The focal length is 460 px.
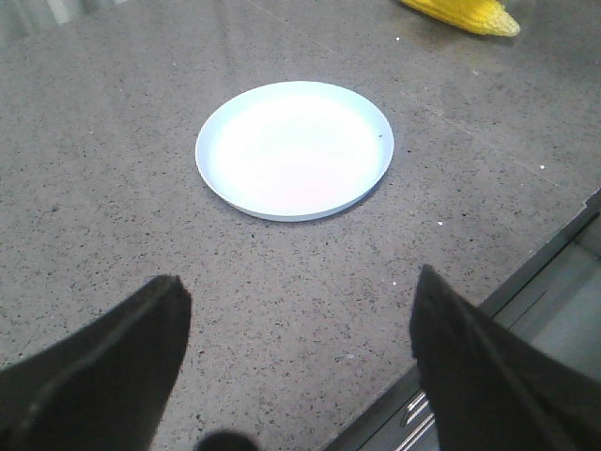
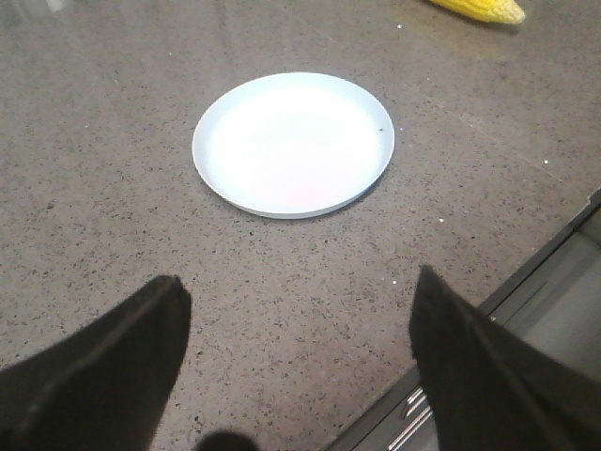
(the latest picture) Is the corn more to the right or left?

right

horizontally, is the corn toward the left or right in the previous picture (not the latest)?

right

